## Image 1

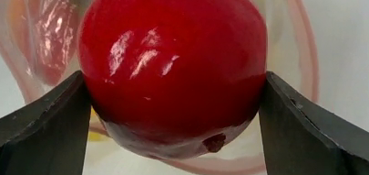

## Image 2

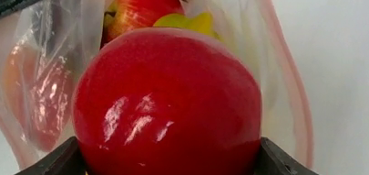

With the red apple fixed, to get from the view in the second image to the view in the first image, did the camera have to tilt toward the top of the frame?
no
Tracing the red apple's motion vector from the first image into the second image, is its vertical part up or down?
down
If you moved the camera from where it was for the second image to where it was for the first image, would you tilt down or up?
down
